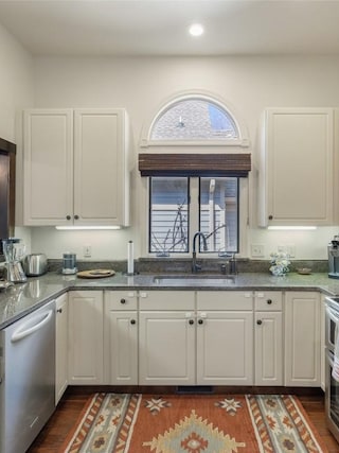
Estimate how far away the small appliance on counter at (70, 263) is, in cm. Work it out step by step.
Endpoints: (69, 252), (69, 274)
Real span ~ 20.5 cm
Span in pixels = 274 - 252 = 22 px
Focal length ~ 310 px
Distance = focal length * real span / span in pixels = 310 * 20.5 / 22 = 288.9 cm
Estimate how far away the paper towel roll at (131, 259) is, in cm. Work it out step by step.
Endpoints: (131, 239), (130, 275)
Real span ~ 32.6 cm
Span in pixels = sqrt((131 - 130)**2 + (275 - 239)**2) = 36 px
Distance = focal length * real span / span in pixels = 310 * 32.6 / 36 = 280.7 cm
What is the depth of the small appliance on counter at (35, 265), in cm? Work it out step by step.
Endpoints: (22, 265), (48, 265)
Real span ~ 22.3 cm
Span in pixels = 48 - 22 = 26 px
Distance = focal length * real span / span in pixels = 310 * 22.3 / 26 = 265.9 cm
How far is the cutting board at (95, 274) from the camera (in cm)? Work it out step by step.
Endpoints: (76, 273), (115, 273)
Real span ~ 34.8 cm
Span in pixels = 115 - 76 = 39 px
Distance = focal length * real span / span in pixels = 310 * 34.8 / 39 = 276.6 cm
